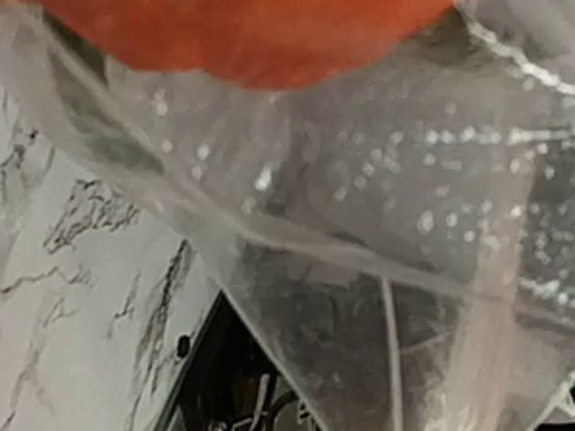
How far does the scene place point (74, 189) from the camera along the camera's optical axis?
20.7 centimetres

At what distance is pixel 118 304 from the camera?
0.247 meters

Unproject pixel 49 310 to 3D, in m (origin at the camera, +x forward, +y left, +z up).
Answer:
(0.197, 0.076, -0.030)

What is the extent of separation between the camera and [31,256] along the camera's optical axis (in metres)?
0.185

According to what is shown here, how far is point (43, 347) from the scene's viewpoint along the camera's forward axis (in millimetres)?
194

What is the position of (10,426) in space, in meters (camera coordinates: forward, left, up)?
(0.176, 0.083, -0.061)

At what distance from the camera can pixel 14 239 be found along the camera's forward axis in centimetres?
17.5

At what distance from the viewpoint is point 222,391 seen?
345 mm

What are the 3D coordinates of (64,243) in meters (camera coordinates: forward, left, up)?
(0.203, 0.072, -0.009)

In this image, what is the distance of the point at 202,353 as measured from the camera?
33.9 centimetres

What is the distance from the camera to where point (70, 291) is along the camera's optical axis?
0.685 ft

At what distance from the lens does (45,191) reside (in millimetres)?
189
